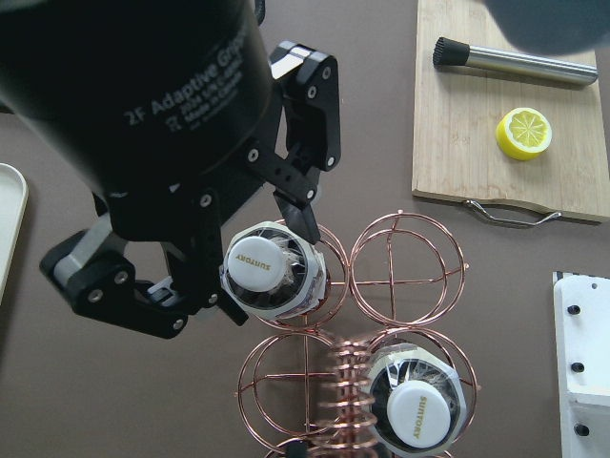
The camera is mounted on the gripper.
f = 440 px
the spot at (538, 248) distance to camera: 51.2 centimetres
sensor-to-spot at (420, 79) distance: 54.9 centimetres
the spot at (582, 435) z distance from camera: 44.4 centimetres
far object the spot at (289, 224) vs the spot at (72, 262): the spot at (289, 224)
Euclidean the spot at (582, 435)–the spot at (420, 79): 43.0 centimetres
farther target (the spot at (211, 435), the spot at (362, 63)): the spot at (362, 63)
